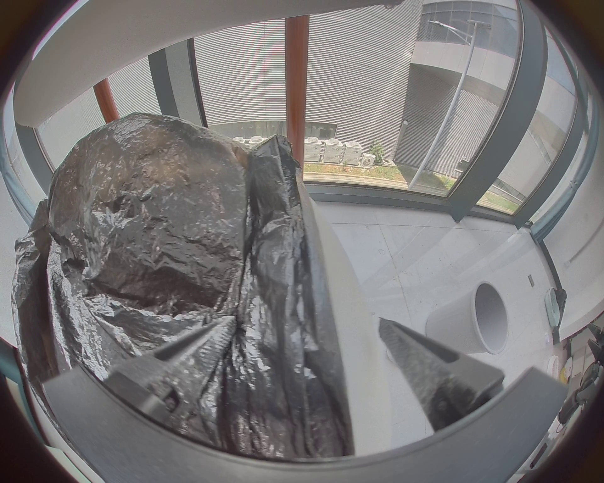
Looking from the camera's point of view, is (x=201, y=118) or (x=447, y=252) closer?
(x=201, y=118)

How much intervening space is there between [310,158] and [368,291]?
1.940ft

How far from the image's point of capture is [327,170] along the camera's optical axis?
72.3 cm

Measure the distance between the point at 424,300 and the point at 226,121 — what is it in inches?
41.26

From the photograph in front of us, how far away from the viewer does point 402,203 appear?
79.0 centimetres

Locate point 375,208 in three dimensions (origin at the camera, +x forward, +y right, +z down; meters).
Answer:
(0.797, 0.382, -0.175)

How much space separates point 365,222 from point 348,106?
0.50 metres

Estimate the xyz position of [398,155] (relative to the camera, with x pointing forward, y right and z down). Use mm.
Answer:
(654, 459, -412)

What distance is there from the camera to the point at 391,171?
2.383ft

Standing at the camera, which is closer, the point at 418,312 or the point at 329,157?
the point at 418,312

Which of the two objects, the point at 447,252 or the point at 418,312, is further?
the point at 447,252

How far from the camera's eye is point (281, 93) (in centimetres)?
45.4

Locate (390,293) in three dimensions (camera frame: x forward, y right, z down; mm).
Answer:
(550, 330, 193)

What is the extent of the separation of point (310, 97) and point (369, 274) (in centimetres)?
69.6

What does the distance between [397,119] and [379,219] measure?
46.2cm

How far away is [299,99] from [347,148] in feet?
1.82

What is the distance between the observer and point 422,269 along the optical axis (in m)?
0.61

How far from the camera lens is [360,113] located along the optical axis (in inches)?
20.29

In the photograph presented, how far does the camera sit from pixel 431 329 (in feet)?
1.54

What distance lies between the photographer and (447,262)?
643 millimetres

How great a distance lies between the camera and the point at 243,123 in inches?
20.79
